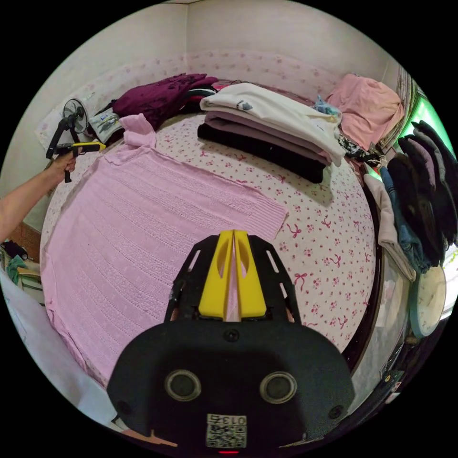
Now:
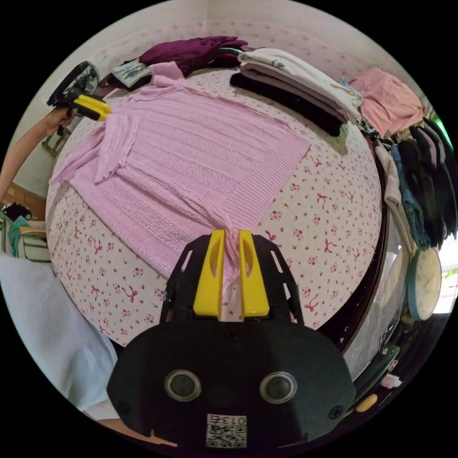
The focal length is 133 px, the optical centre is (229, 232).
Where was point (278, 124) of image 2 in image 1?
[248, 192]
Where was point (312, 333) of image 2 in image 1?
on the gripper
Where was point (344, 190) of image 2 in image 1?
[329, 254]
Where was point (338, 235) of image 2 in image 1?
[319, 313]
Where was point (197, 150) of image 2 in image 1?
[159, 245]
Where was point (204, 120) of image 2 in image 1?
[166, 199]
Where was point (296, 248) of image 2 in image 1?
hidden
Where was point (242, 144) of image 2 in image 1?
[206, 230]
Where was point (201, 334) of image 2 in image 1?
on the gripper
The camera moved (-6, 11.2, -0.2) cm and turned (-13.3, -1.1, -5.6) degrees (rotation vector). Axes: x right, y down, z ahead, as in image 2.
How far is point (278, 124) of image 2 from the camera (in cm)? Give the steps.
In image 1: (248, 192)
Lens distortion: too large to triangulate
Depth ≈ 23.3 cm
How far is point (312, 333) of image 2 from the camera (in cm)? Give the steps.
In image 1: it moves with the camera, so can't triangulate
Depth ≈ 4.1 cm
